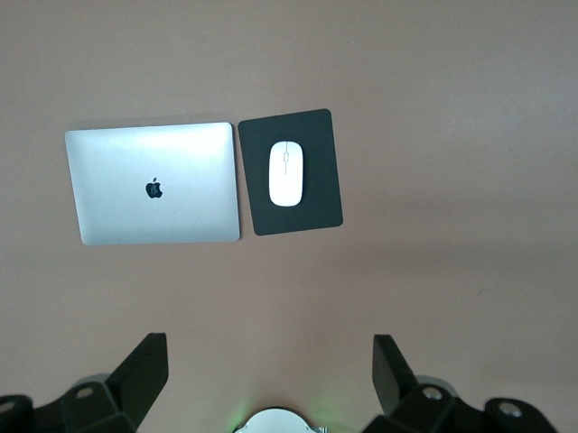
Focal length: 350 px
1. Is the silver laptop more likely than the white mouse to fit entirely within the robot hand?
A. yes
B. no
B
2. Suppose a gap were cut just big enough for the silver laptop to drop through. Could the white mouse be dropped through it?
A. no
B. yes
B
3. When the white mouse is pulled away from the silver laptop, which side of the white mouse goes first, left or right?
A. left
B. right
B
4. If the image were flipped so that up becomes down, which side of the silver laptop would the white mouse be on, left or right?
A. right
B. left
A
